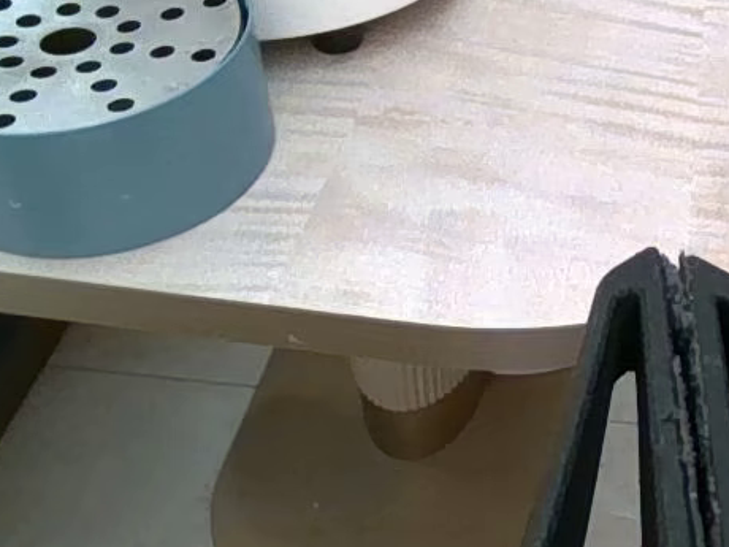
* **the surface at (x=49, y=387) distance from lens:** 131.3 cm.
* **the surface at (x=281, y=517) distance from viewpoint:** 115.0 cm.
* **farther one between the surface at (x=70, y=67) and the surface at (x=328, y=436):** The surface at (x=328, y=436).
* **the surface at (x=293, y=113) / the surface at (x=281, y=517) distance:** 81.0 cm.
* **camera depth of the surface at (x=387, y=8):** 43.1 cm.
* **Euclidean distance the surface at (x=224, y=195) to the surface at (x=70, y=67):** 6.2 cm.
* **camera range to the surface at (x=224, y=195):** 37.2 cm.
